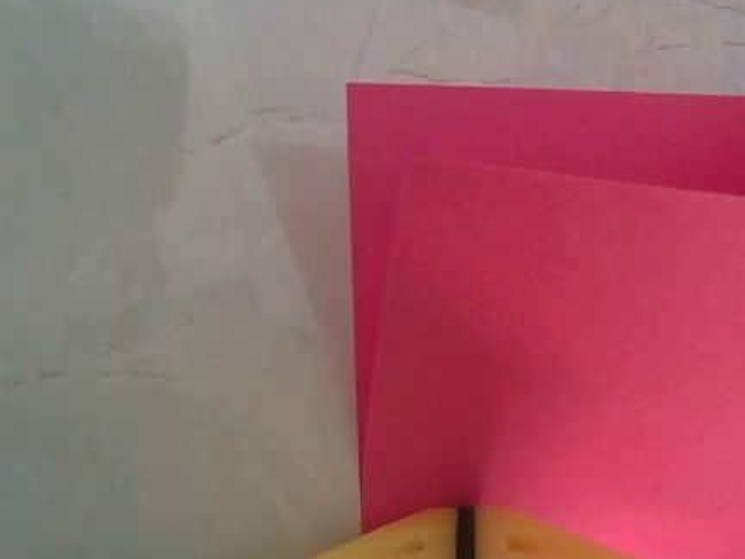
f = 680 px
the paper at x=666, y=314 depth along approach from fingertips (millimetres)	6
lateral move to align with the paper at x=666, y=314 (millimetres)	right 25
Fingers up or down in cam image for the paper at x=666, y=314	up
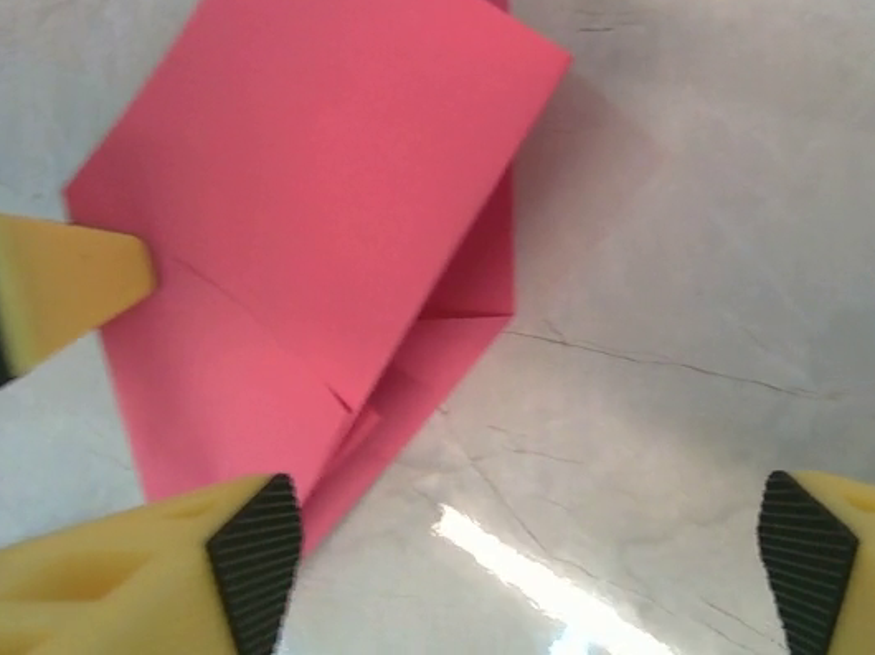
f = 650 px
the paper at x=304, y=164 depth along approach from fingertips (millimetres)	91
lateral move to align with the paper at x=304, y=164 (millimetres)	left 56
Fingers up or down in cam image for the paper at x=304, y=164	up
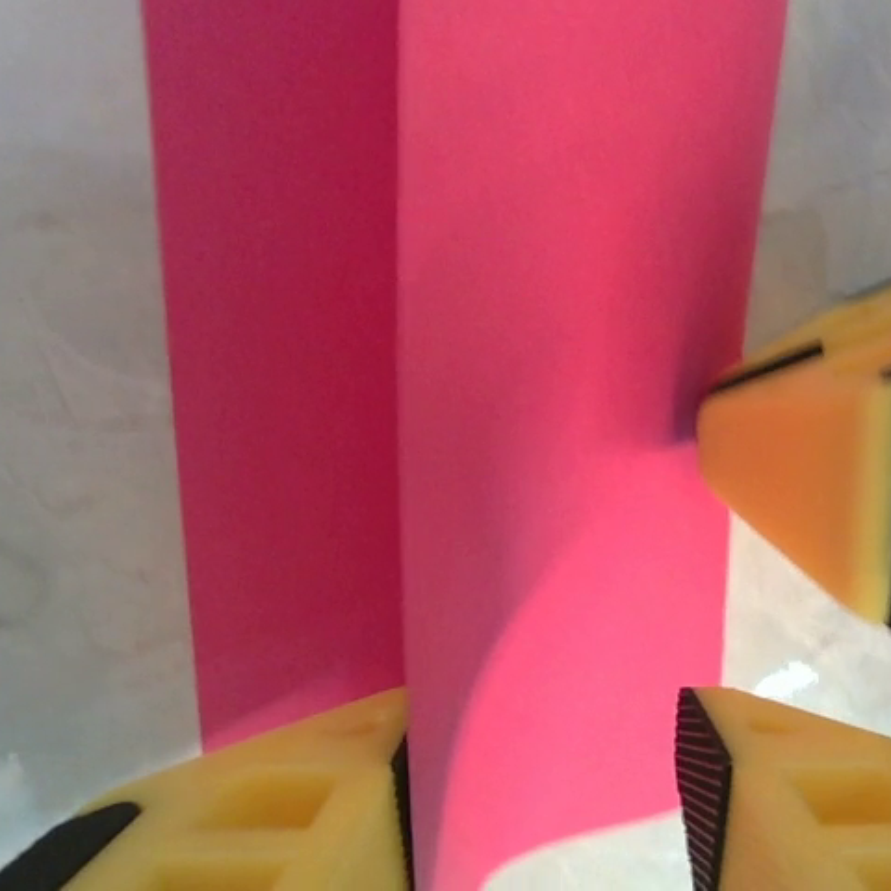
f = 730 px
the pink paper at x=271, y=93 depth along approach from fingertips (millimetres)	26
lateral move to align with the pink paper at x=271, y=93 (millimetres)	left 34
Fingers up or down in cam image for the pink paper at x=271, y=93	up
